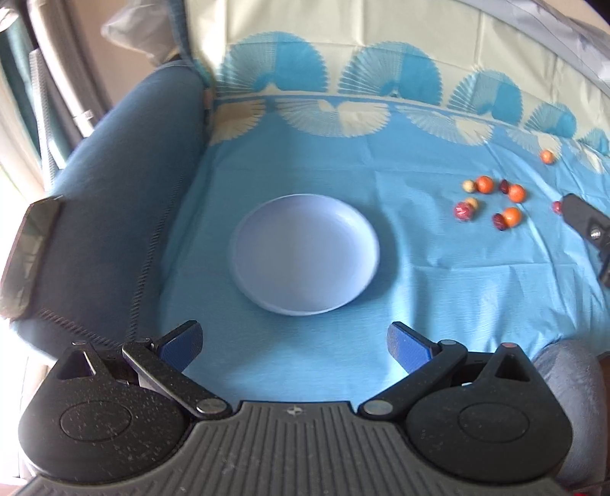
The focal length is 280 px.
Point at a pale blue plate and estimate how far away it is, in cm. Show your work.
Location: (305, 252)
Endpoints: (229, 262), (379, 247)
Size in the image = √((379 − 229)² + (262 − 247)²) = 151 px
Actual size ≈ 19.9 cm
Distance from the camera = focal length × actual size / size in the image = 280 × 19.9 / 151 = 36.9 cm
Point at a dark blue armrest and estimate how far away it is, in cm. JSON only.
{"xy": [107, 198], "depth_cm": 29.5}
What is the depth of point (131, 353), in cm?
8.0
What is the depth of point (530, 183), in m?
0.46
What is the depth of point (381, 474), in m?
0.04
